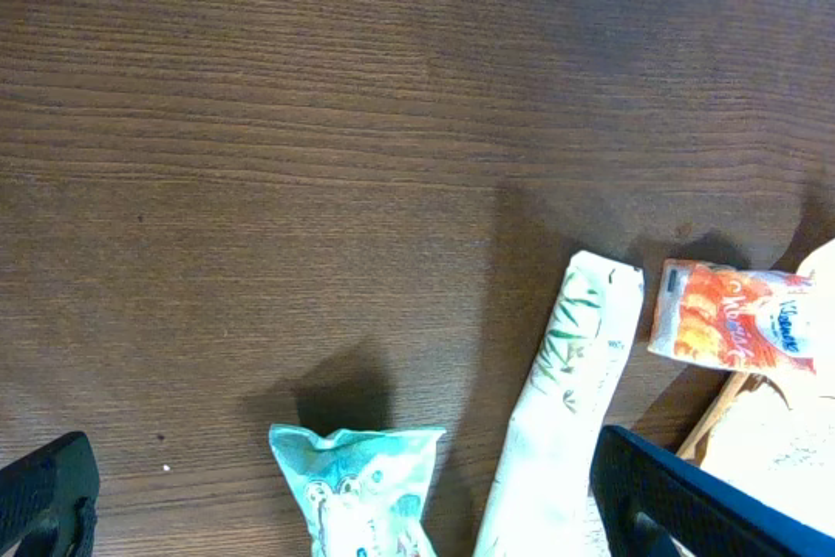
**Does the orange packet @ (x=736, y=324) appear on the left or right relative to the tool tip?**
That's right.

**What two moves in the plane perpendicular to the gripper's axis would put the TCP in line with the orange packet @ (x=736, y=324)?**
It's 20.0 cm to the right and 6.0 cm down.

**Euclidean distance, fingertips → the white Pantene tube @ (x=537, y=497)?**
19.7 cm in a straight line.

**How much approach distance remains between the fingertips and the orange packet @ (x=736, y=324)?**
It's 14.8 cm.

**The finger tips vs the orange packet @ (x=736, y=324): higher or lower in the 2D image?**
In the 2D image, the finger tips appear lower than the orange packet @ (x=736, y=324).

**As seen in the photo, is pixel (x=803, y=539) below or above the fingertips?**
Pixel (x=803, y=539) appears below the fingertips in the photo.

